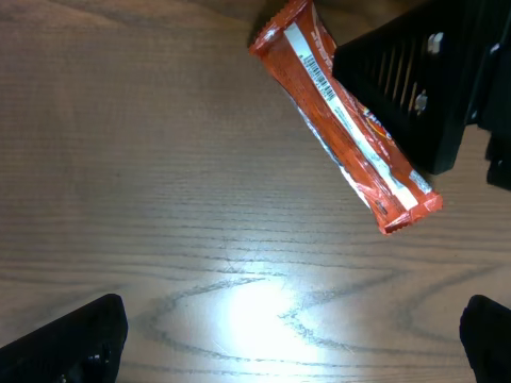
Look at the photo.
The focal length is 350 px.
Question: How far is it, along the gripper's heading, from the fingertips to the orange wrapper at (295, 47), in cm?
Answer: Roughly 17.1cm

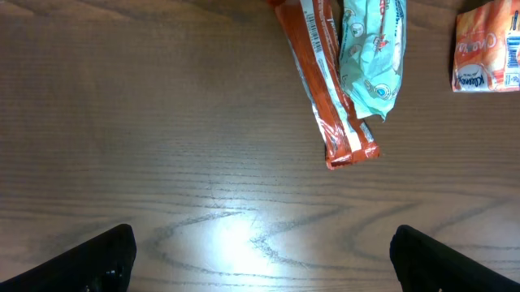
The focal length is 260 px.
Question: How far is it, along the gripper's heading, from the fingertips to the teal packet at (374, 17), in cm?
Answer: Roughly 15.8cm

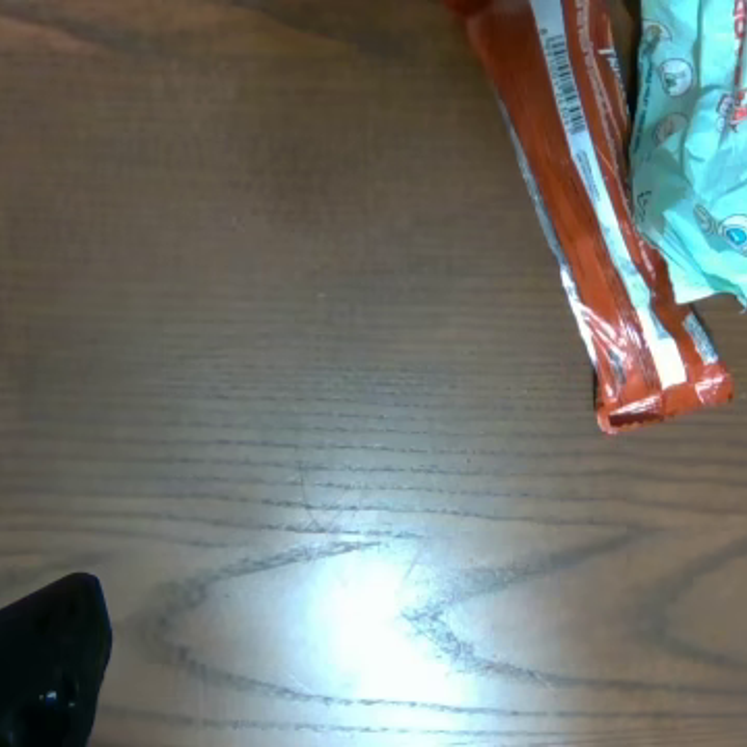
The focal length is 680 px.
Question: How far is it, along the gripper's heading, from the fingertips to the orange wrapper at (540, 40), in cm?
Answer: Roughly 16.8cm

